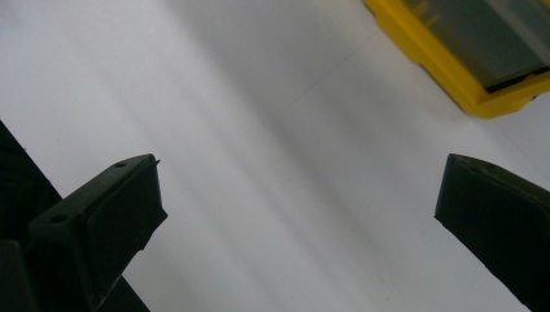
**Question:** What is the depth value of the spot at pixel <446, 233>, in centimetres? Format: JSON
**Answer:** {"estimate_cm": 25.2}

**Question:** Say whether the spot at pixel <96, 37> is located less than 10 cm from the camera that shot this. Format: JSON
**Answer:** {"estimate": false}

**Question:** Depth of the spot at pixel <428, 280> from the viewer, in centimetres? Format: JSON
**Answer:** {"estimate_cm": 25.0}

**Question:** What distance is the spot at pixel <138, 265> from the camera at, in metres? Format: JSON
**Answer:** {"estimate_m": 0.248}

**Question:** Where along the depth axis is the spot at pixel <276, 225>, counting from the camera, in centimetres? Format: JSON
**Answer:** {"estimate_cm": 25.3}

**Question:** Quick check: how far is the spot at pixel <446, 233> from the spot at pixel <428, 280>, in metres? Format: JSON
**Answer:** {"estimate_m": 0.045}

